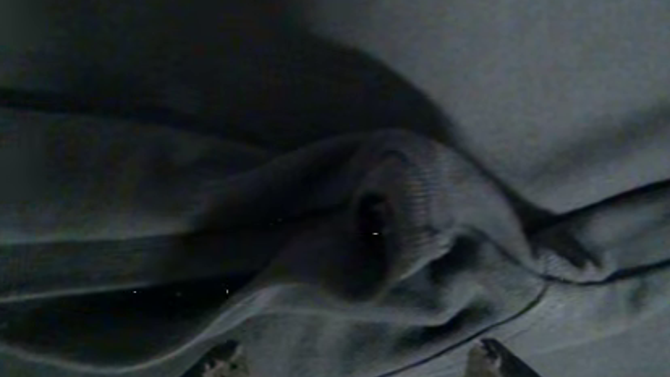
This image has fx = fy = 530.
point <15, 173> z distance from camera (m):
0.14
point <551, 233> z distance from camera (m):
0.16
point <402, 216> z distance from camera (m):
0.14
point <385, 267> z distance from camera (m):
0.14
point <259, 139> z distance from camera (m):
0.15
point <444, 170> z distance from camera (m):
0.14
